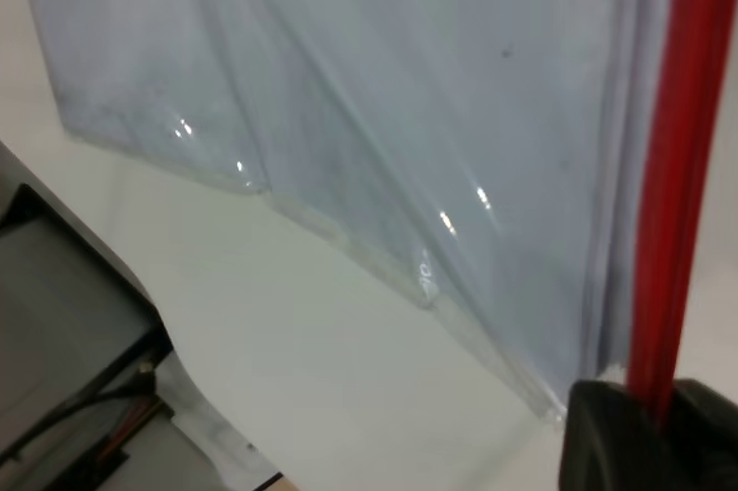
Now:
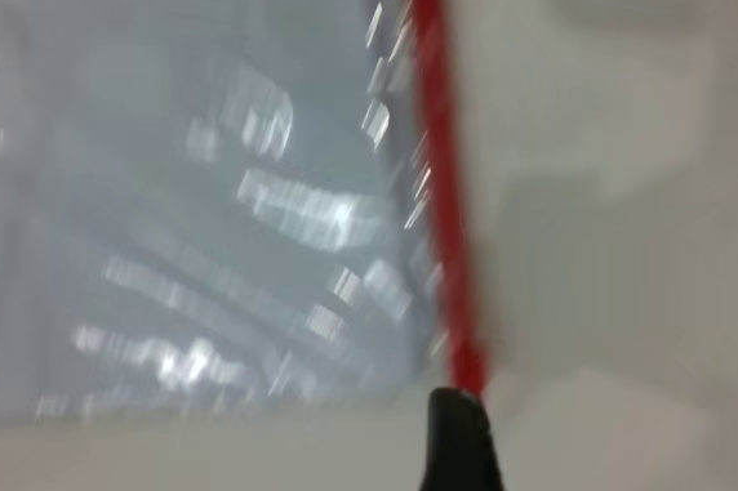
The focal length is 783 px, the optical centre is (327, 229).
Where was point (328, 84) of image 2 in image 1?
out of view
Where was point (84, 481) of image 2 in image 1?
[331, 161]
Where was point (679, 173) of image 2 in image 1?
out of view
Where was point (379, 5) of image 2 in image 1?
out of view
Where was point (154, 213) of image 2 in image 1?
out of view
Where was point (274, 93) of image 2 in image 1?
out of view
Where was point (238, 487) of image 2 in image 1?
[514, 178]
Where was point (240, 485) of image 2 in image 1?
[518, 175]
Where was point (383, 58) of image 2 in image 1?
out of view
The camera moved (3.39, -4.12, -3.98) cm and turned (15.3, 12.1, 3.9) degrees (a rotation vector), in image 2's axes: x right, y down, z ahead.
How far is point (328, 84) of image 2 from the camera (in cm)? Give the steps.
In image 1: out of view, so can't triangulate
Depth by eye ≈ 20.6 cm
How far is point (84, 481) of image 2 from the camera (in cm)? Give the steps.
In image 1: (331, 161)
Lens distortion: small
With the camera's turn undone = (331, 161) rotated by (-15.3, -12.1, -3.9) degrees = (164, 379)
Parallax in y = 379 − 481 = -102 px
Pixels from centre = 379 − 229 = 150 px
Depth = (focal length × move down − pixels from centre × move ahead) / parallax = (783 × (-4.12) − 150 × (-3.98)) / (-102) = (-3225.96 − (-597)) / (-102) = -2628.96 / (-102) = 25.8 cm
